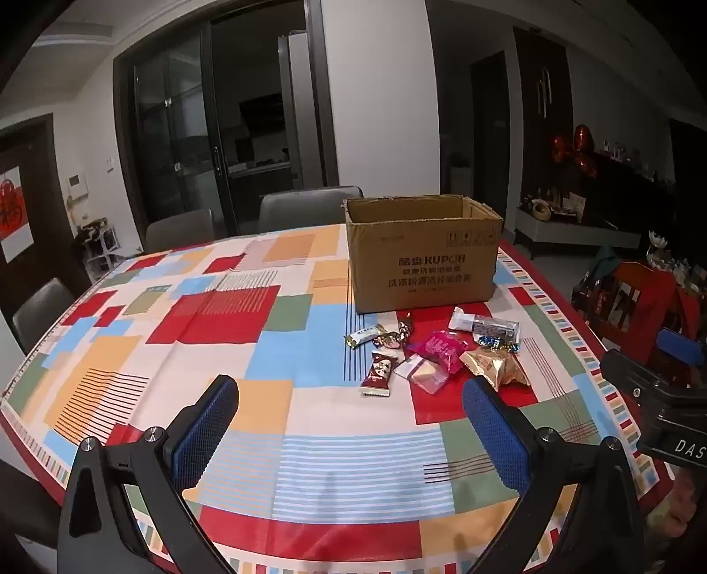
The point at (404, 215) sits 0.481 m from the camera.
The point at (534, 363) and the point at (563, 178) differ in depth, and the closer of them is the point at (534, 363).
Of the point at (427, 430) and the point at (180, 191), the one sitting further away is the point at (180, 191).
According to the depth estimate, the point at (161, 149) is 1.341 m from the camera.
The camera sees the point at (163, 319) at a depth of 0.467 m.
